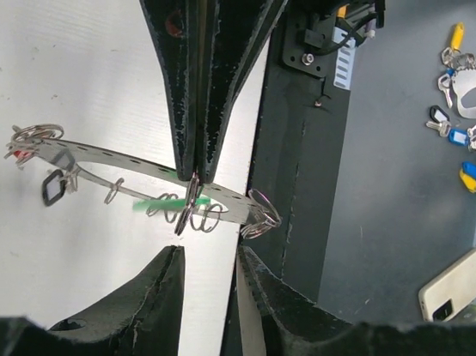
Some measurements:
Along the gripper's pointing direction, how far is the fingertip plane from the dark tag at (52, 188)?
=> 15.4 cm
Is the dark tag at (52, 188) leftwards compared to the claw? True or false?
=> True
